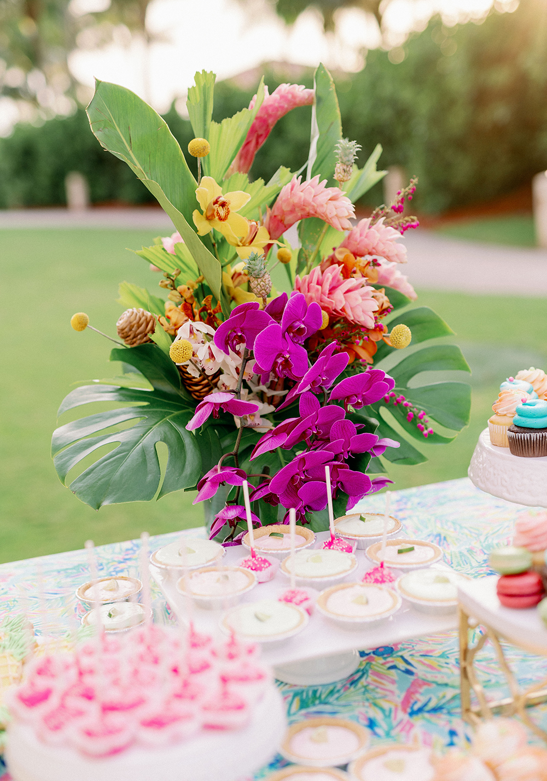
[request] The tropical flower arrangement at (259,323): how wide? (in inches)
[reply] ~19.2 inches
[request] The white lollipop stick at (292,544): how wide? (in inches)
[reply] ~0.2 inches
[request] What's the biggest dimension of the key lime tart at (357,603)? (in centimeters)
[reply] ~7.9 centimeters
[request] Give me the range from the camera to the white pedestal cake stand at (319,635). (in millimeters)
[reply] ~1012 millimeters
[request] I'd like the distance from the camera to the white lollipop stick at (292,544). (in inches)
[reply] ~42.8 inches
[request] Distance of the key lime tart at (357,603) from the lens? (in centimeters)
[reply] ~103.4 centimeters
